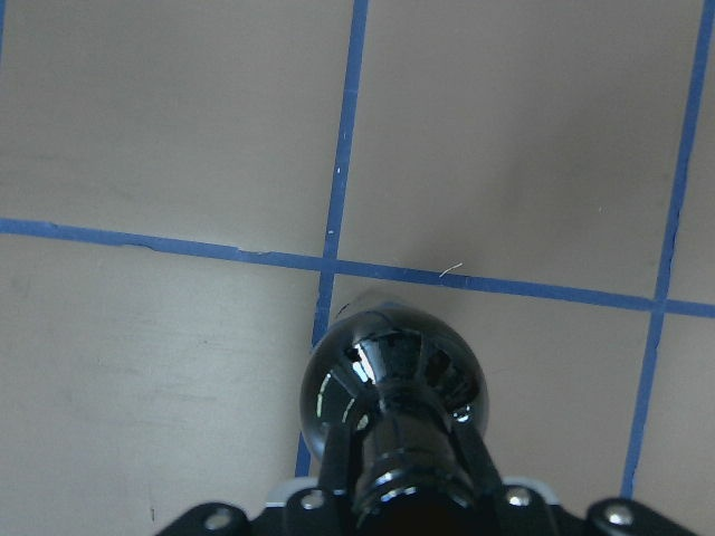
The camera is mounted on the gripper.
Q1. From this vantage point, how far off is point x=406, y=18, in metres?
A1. approximately 0.36 m

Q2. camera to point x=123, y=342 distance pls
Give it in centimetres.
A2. approximately 36 cm

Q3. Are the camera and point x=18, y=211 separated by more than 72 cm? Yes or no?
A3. no

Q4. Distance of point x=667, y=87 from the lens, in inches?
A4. approximately 14 in

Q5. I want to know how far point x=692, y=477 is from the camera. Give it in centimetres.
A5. approximately 39 cm

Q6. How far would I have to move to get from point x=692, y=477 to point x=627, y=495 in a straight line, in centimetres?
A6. approximately 5 cm

